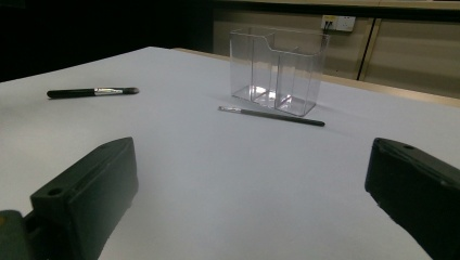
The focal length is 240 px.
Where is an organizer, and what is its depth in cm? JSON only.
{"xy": [277, 56], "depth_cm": 30.4}
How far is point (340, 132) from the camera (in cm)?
29.3
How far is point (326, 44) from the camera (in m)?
0.30
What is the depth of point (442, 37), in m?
1.13
